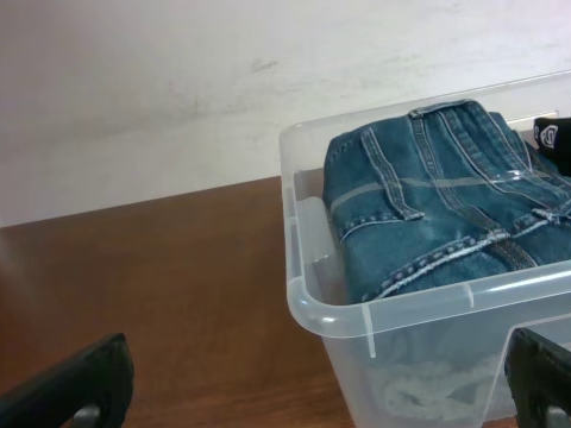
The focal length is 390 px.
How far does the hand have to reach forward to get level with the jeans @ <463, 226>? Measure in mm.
Roughly 140 mm.
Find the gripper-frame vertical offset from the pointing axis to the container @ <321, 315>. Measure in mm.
Down: 54 mm.
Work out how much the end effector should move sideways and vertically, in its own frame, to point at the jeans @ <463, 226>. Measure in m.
Right: 0.087 m / down: 0.039 m.
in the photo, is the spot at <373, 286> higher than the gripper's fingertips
Yes.
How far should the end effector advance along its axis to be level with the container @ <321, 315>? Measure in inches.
Roughly 3.0 in.
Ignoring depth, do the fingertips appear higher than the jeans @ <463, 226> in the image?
No.
